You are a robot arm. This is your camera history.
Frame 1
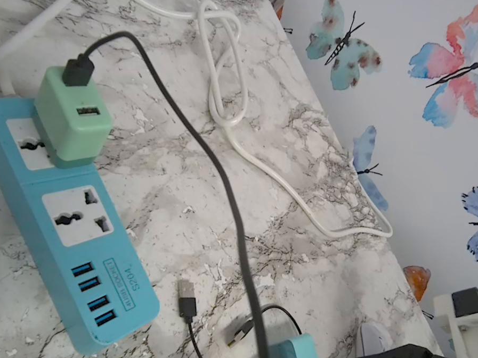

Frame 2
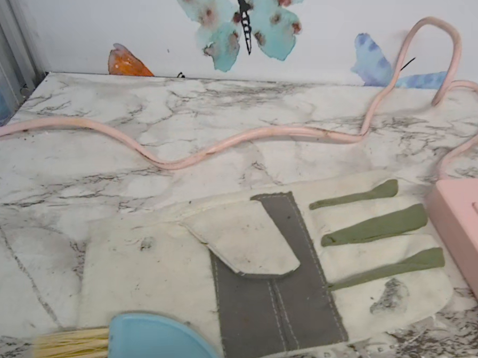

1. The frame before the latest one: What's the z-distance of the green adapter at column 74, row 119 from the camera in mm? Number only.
204
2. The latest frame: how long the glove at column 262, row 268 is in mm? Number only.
244
